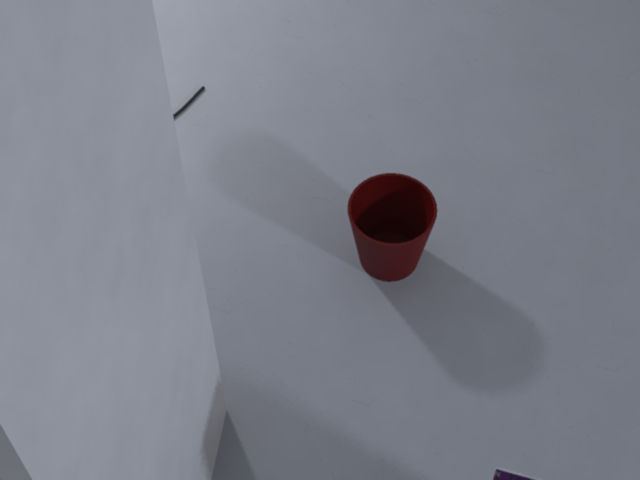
Does the cup at (391, 221) fall at a range of less than 2 feet from the camera? Write 1 for yes and 0 for no. Answer: 0
Distance of the surface at (177, 314) from the lens (feet)? Just the number. Answer: 2.8
Please tell me the depth of the surface at (457, 162) as seen from the camera. Give it in feet. Just the number. Answer: 4.3
What distance is the surface at (421, 205) from the camera at (feet)? Just the number. Answer: 3.9
Which has the larger distance to the camera, the surface at (534, 54) or the surface at (198, 422)? Answer: surface at (534, 54)
Let me know how far beyond the surface at (198, 441) the surface at (505, 212) sits along the viewing direction. Give it in feet. Just the number. Answer: 0.9
Estimate how far the cup at (391, 221) lies from the surface at (505, 212) in the physical scene. Give it in feet. Just the number. Answer: 0.4
What's the length of the vector from the surface at (421, 205) to the surface at (198, 441) (feet)? Just the number. Answer: 1.2
